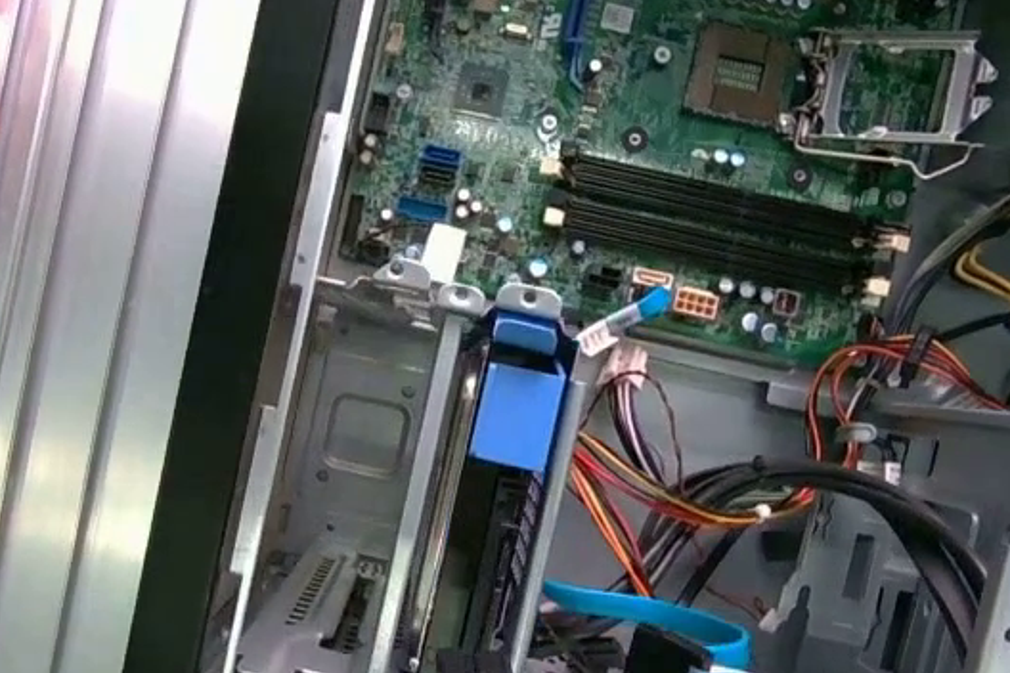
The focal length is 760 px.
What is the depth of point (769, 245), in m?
0.330
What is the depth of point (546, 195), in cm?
33.8
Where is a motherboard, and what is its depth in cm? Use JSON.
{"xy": [607, 100], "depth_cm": 33.7}
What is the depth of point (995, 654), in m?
0.196
